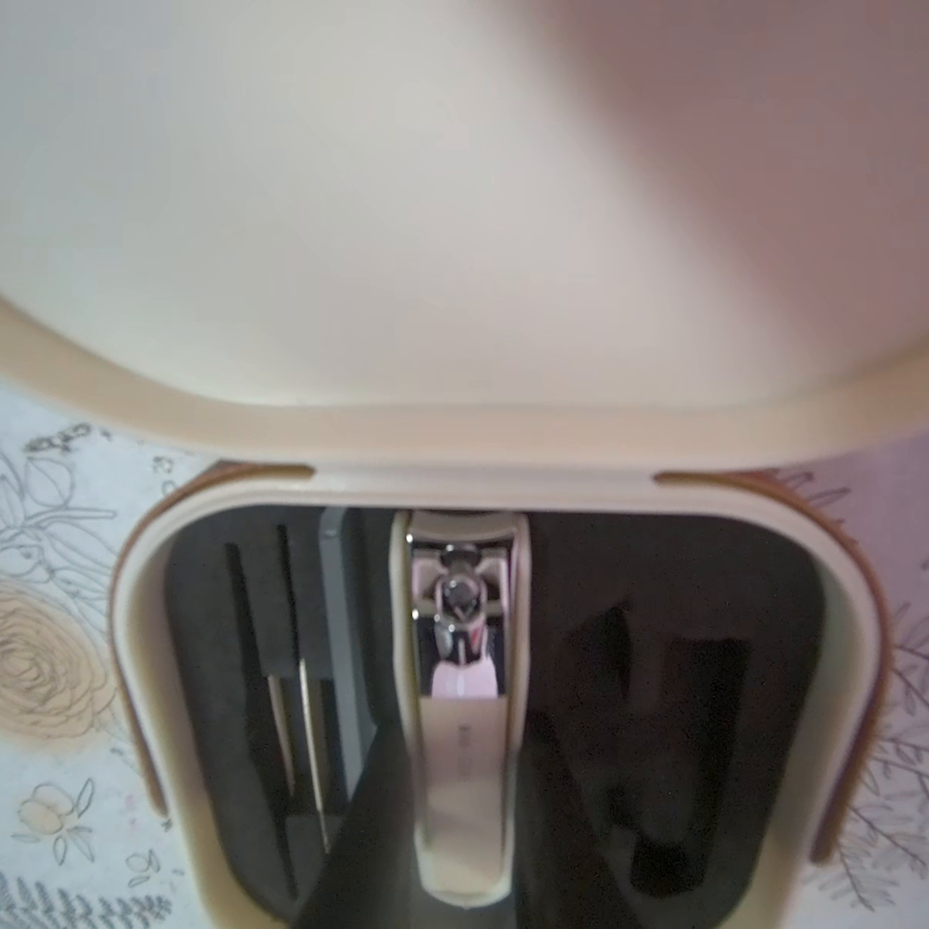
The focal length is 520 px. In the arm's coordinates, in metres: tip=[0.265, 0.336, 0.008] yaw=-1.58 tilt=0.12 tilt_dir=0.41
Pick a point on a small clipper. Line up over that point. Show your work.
Small clipper: pixel (461, 559)
Going straight down, the gripper lands at: (463, 755)
Error right in the picture: about 0.000 m
Error up in the picture: about 0.039 m
Picture right, in the arm's axes = (cos(yaw), sin(yaw)) = (cos(-1.58), sin(-1.58)) = (-0.009, -1.000)
Picture up, in the arm's axes = (-sin(yaw), cos(yaw)) = (1.000, -0.009)
Move = error right * picture right + error up * picture up = 0.000 * (-0.009, -1.000) + 0.039 * (1.000, -0.009) = (0.039, 0.000) m
New position = tip + move = (0.265, 0.336) + (0.039, 0.000) = (0.304, 0.336) m
Distance to move = sqrt(0.039^2 + 0.000^2) = 0.039 m
Lined up before moving (within 0.02 m)? 0.039 >= 0.02, so no
